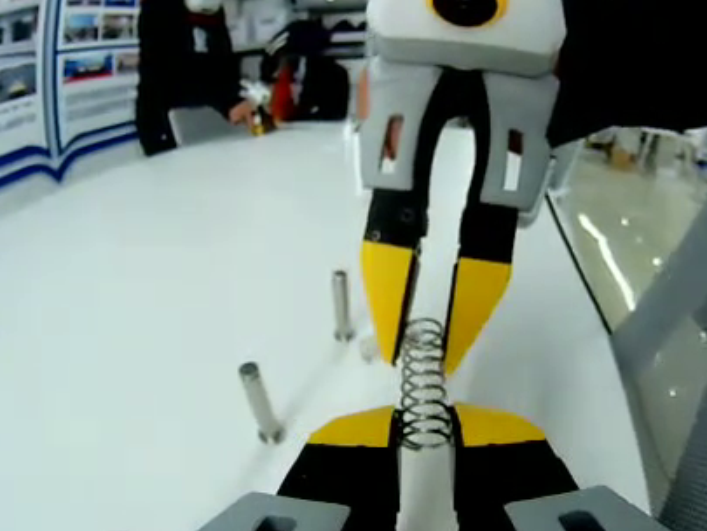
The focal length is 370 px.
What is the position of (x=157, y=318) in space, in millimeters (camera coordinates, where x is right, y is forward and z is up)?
(-186, 313, -53)

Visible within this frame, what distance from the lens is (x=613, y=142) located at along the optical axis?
4.009 meters

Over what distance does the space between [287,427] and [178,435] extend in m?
0.074

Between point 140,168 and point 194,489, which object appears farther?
point 140,168

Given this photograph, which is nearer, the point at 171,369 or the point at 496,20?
the point at 496,20

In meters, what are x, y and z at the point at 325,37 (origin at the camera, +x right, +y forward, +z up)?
(-0.220, 1.962, 1.380)

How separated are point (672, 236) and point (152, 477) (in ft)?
10.813

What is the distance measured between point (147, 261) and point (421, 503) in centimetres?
40.8

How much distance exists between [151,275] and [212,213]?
196 mm

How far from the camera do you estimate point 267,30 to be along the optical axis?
222.2 cm

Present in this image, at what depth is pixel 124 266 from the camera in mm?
404

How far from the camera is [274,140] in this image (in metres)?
1.211

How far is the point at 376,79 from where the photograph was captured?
148mm

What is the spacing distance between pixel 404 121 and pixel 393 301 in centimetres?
7.4

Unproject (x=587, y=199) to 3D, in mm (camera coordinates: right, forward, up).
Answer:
(2135, 2872, 579)

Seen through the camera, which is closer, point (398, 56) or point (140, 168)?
point (398, 56)

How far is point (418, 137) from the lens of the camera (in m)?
0.143

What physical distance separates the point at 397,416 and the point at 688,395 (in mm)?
250

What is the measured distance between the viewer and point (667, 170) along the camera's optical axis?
12.126 feet

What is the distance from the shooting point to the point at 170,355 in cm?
27.1

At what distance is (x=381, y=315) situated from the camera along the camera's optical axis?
0.142 m

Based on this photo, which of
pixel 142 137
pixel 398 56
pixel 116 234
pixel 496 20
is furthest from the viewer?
pixel 142 137

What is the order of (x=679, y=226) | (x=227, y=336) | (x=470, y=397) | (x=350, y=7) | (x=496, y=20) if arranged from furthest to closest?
(x=350, y=7)
(x=679, y=226)
(x=227, y=336)
(x=470, y=397)
(x=496, y=20)
